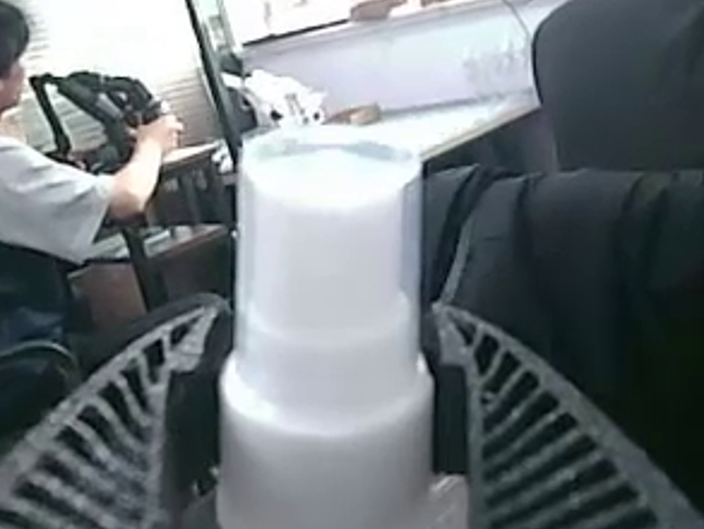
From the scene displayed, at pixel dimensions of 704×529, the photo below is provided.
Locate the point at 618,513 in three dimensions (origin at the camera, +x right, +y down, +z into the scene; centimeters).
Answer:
(2.3, 2.1, 9.6)

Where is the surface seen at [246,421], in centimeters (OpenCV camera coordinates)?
(-1.1, 1.7, 12.0)

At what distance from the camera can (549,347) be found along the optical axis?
694 millimetres

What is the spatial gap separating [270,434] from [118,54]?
345.8 centimetres

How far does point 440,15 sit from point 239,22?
90.2cm

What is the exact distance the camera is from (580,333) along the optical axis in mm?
684

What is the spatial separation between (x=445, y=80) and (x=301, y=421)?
2814 millimetres

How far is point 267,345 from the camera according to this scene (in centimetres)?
11.8

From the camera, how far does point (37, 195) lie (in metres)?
1.855

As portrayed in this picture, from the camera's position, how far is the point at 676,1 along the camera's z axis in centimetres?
75.9

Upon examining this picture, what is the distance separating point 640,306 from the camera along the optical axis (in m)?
0.660

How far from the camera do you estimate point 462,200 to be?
73.0 centimetres

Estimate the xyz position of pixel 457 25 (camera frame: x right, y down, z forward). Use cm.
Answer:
(27.6, -62.3, 279.7)

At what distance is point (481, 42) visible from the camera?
2762 millimetres

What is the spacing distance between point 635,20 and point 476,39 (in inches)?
80.12

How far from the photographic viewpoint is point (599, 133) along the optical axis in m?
0.805

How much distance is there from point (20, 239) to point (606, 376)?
4.572 ft

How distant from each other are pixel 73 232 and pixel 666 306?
1401 mm
